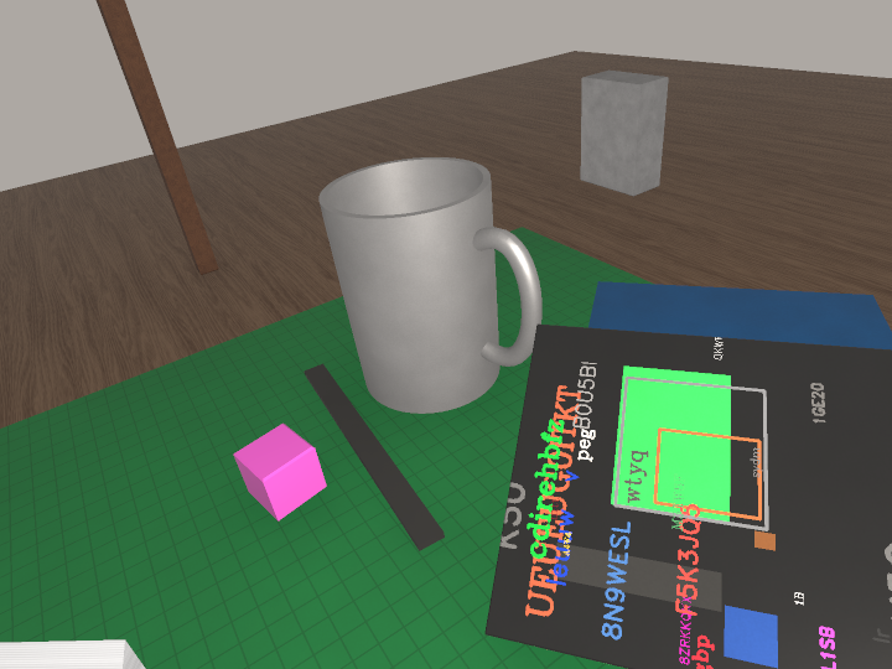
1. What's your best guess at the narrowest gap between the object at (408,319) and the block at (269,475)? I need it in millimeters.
Approximately 56 millimetres.
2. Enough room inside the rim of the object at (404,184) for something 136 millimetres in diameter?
No.
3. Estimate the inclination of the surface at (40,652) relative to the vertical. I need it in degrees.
Approximately 48 deg.
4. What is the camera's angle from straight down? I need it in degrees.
Approximately 57 deg.
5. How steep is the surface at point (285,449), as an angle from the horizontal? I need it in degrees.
Approximately 0 deg.
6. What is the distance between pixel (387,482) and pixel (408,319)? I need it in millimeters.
Approximately 77 millimetres.
